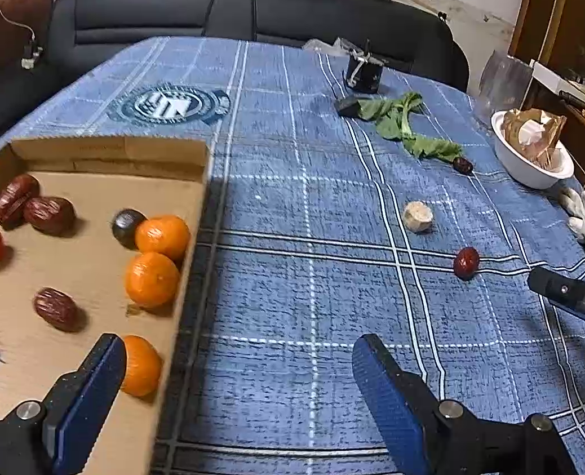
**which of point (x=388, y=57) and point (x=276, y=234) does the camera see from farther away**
Point (x=388, y=57)

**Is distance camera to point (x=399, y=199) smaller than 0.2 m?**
No

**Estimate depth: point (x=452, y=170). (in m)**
0.396 m

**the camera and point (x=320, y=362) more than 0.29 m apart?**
No

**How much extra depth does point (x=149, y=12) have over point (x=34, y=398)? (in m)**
0.968 m

